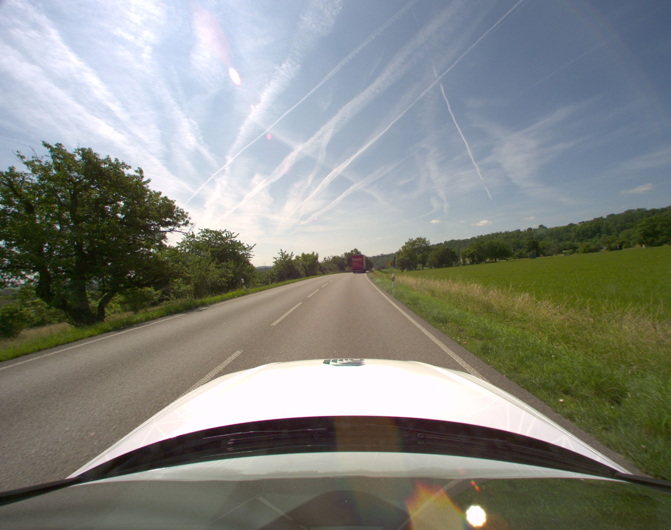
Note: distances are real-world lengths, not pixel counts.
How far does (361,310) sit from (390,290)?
5131 millimetres

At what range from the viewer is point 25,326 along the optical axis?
2475 cm

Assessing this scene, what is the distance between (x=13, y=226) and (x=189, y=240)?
2513cm

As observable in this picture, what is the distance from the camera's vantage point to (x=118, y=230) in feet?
34.3

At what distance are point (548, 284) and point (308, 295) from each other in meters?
13.7

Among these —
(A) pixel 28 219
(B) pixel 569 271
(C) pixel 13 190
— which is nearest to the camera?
(A) pixel 28 219

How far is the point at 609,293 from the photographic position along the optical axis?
413 inches

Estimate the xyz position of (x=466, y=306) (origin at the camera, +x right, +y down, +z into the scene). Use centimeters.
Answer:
(428, 144, 855)

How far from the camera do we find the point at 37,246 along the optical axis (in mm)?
8640

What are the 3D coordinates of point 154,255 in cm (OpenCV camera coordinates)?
(-1034, -46, 1400)

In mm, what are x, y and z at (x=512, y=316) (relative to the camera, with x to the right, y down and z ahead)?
(4437, 1354, 6446)

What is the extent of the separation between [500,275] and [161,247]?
2750cm

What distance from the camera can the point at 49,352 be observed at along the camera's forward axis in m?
4.84

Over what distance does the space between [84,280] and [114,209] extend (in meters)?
3.65

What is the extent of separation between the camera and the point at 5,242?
8015 mm

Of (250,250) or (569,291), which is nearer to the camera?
(569,291)

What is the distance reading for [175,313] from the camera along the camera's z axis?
8.88 metres

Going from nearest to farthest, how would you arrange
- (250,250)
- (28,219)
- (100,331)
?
(100,331) < (28,219) < (250,250)

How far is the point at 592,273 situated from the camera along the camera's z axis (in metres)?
18.1

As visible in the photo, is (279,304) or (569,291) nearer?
(279,304)

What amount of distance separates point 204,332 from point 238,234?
28.4 m

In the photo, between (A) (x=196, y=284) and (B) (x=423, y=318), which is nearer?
(B) (x=423, y=318)

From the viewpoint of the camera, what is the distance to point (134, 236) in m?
12.9
